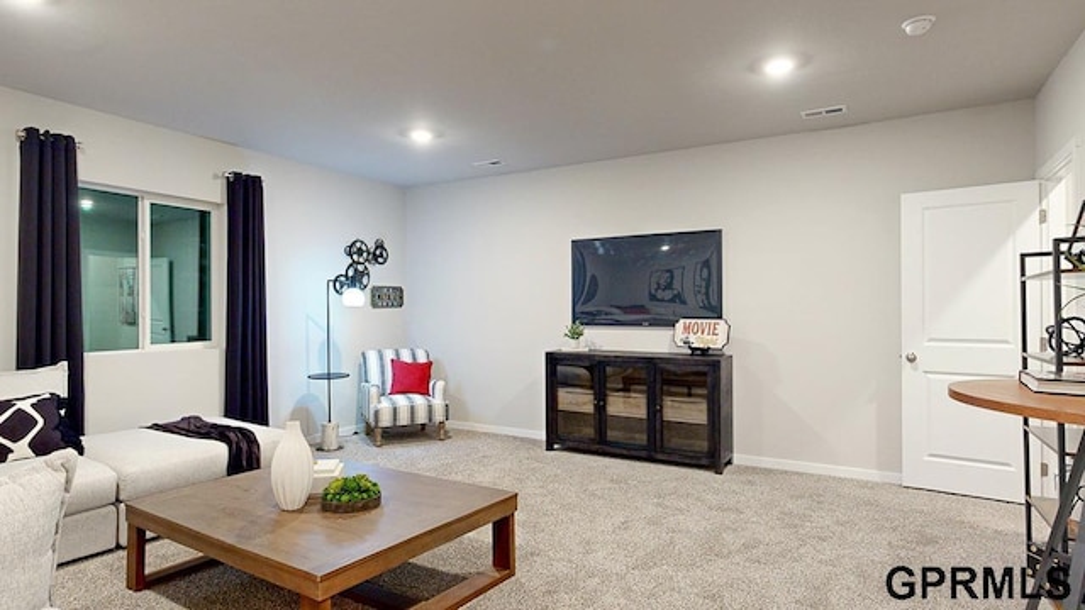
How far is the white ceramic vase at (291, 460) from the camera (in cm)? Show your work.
Edges: (291, 421), (291, 511)
Actual span ≈ 36.2 cm
Span in pixels = 511 - 421 = 90 px
Focal length ≈ 630 px
Distance = focal length × actual span / span in pixels = 630 × 36.2 / 90 = 253.4 cm
